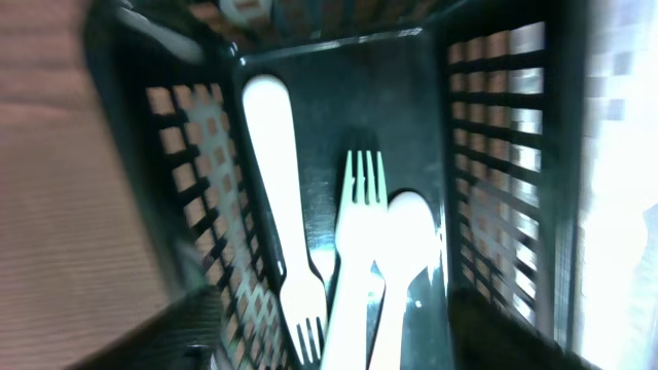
Measured left/right from the fingertips, the black basket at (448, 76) sits 0.056 m right.
The end-effector-frame vertical offset from the gripper line to the black basket comes out to 0.049 m up.
Depth-wise, along the approach, the black basket lies in front of the fingers by 0.094 m.
